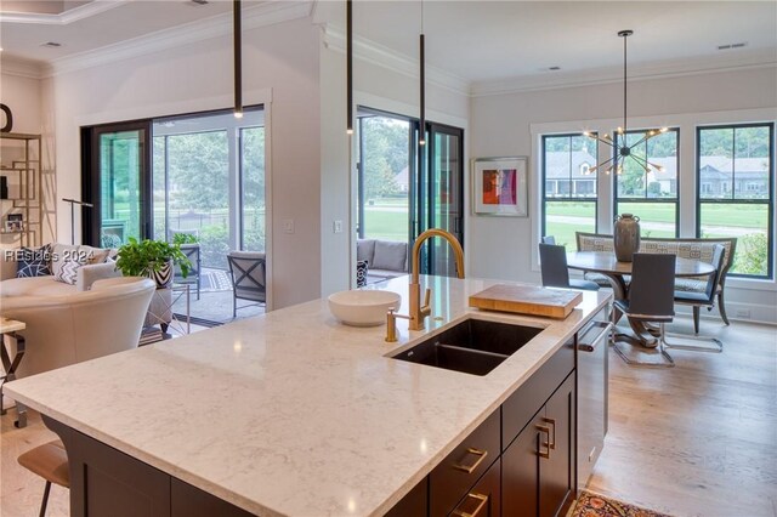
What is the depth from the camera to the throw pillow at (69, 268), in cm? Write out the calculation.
Edges: (75, 253), (64, 283)
Real span across the view ≈ 32.3 cm
Span in pixels = √((75 − 64)² + (283 − 253)²) = 32 px
Focal length ≈ 540 px
Distance from the camera = focal length × real span ÷ span in pixels = 540 × 32.3 ÷ 32 = 545.1 cm
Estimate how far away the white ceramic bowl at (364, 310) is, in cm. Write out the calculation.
Edges: (328, 304), (400, 304)
Real span across the view ≈ 28.1 cm
Span in pixels = 400 − 328 = 72 px
Distance from the camera = focal length × real span ÷ span in pixels = 540 × 28.1 ÷ 72 = 210.8 cm
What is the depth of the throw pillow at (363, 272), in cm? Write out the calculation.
Edges: (362, 260), (362, 287)
Real span across the view ≈ 29.7 cm
Span in pixels = 287 − 260 = 27 px
Distance from the camera = focal length × real span ÷ span in pixels = 540 × 29.7 ÷ 27 = 594.0 cm
